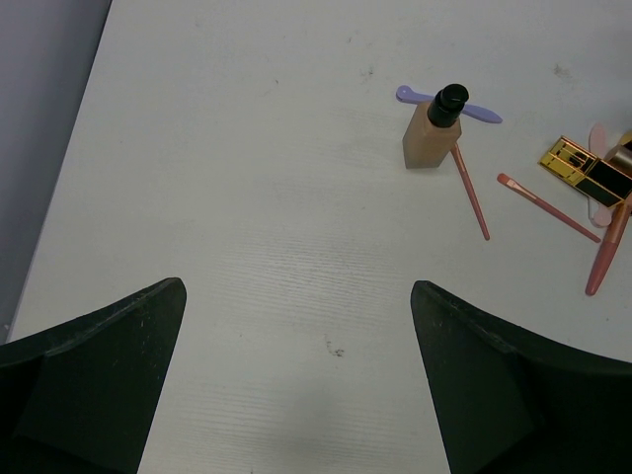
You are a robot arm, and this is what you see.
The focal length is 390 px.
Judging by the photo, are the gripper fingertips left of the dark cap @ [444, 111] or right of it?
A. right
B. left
B
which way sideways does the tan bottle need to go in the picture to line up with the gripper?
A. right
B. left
B
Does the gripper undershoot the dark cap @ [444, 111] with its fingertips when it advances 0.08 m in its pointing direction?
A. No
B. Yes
B
